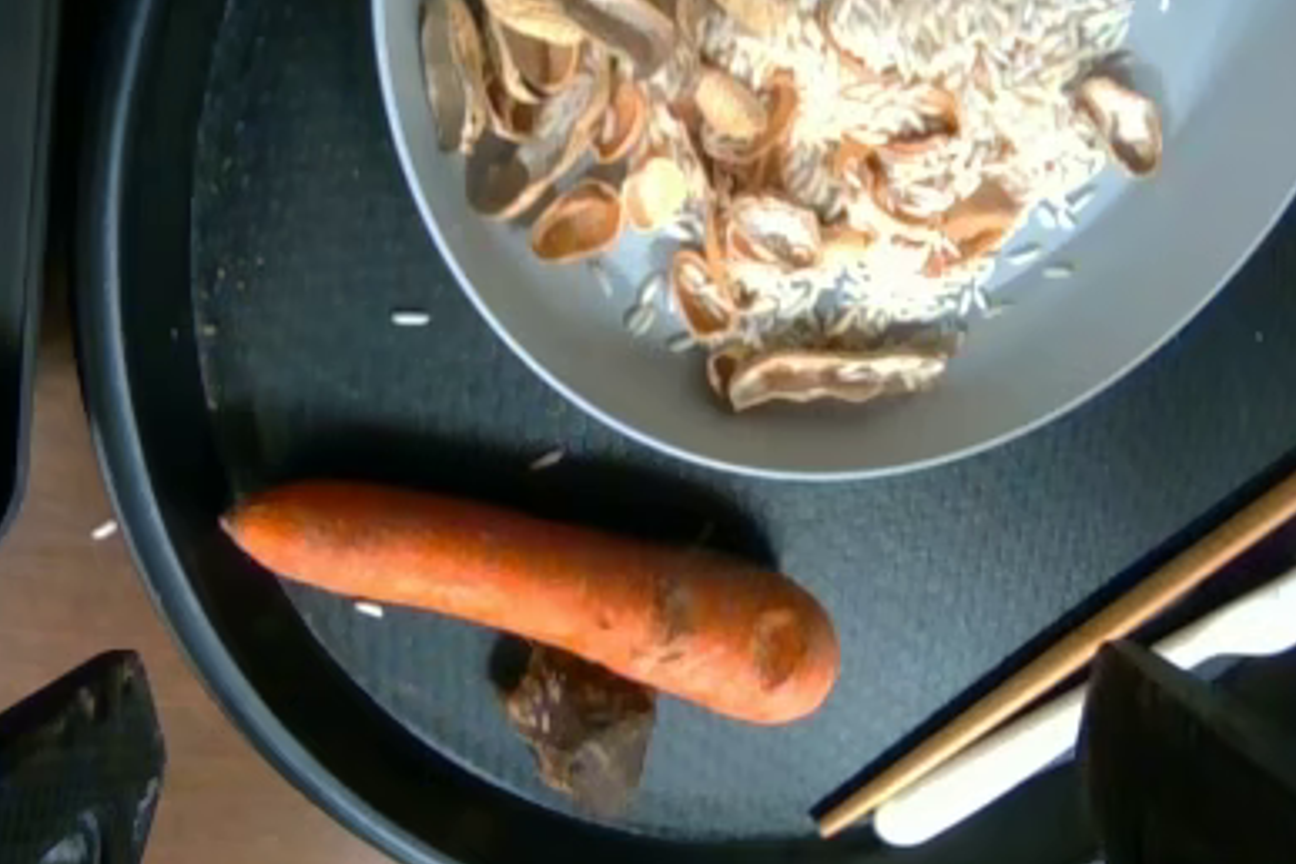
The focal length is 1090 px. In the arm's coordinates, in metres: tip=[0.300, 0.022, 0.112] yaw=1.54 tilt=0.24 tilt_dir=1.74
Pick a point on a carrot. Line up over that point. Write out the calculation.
Carrot: pixel (688, 621)
Going straight down, the gripper lands at: (489, 291)
Gap right in the image ≈ 0.037 m
Gap up in the image ≈ -0.073 m
Image right, in the arm's axes = (cos(yaw), sin(yaw)) = (cos(1.54), sin(1.54)) = (0.031, 1.000)
Image up, in the arm's axes = (-sin(yaw), cos(yaw)) = (-1.000, 0.031)
Move = gap right * image right + gap up * image up = 0.037 * (0.031, 1.000) + (-0.073) * (-1.000, 0.031) = (0.074, 0.035) m
Goal = tip + move = (0.300, 0.022) + (0.074, 0.035) = (0.374, 0.057) m
Distance to move = sqrt(0.074^2 + 0.035^2) = 0.082 m
Lined up before the move (within 0.02 m)? 0.082 >= 0.02, so no
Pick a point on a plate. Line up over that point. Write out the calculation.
Plate: pixel (1254, 48)
Going straight down, the gripper lands at: (489, 291)
Gap right in the image ≈ 0.154 m
Gap up in the image ≈ 0.035 m
Image right, in the arm's axes = (cos(yaw), sin(yaw)) = (cos(1.54), sin(1.54)) = (0.031, 1.000)
Image up, in the arm's axes = (-sin(yaw), cos(yaw)) = (-1.000, 0.031)
Move = gap right * image right + gap up * image up = 0.154 * (0.031, 1.000) + 0.035 * (-1.000, 0.031) = (-0.030, 0.155) m
Goal = tip + move = (0.300, 0.022) + (-0.030, 0.155) = (0.270, 0.177) m
Distance to move = sqrt((-0.030)^2 + 0.155^2) = 0.158 m
Lined up before the move (within 0.02 m)? 0.158 >= 0.02, so no
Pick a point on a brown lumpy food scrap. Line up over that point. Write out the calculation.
Brown lumpy food scrap: pixel (577, 708)
Going straight down, the gripper lands at: (489, 291)
Gap right in the image ≈ 0.016 m
Gap up in the image ≈ -0.101 m
Image right, in the arm's axes = (cos(yaw), sin(yaw)) = (cos(1.54), sin(1.54)) = (0.031, 1.000)
Image up, in the arm's axes = (-sin(yaw), cos(yaw)) = (-1.000, 0.031)
Move = gap right * image right + gap up * image up = 0.016 * (0.031, 1.000) + (-0.101) * (-1.000, 0.031) = (0.101, 0.013) m
Goal = tip + move = (0.300, 0.022) + (0.101, 0.013) = (0.401, 0.035) m
Distance to move = sqrt(0.101^2 + 0.013^2) = 0.102 m
Lined up before the move (within 0.02 m)? 0.102 >= 0.02, so no
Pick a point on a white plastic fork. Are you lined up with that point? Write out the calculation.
White plastic fork: pixel (1270, 621)
Going straight down, the gripper lands at: (489, 291)
Gap right in the image ≈ 0.208 m
Gap up in the image ≈ -0.119 m
Image right, in the arm's axes = (cos(yaw), sin(yaw)) = (cos(1.54), sin(1.54)) = (0.031, 1.000)
Image up, in the arm's axes = (-sin(yaw), cos(yaw)) = (-1.000, 0.031)
Move = gap right * image right + gap up * image up = 0.208 * (0.031, 1.000) + (-0.119) * (-1.000, 0.031) = (0.125, 0.204) m
Goal = tip + move = (0.300, 0.022) + (0.125, 0.204) = (0.425, 0.226) m
Distance to move = sqrt(0.125^2 + 0.204^2) = 0.239 m
Lined up (within 0.02 m)? 0.239 >= 0.02, so no
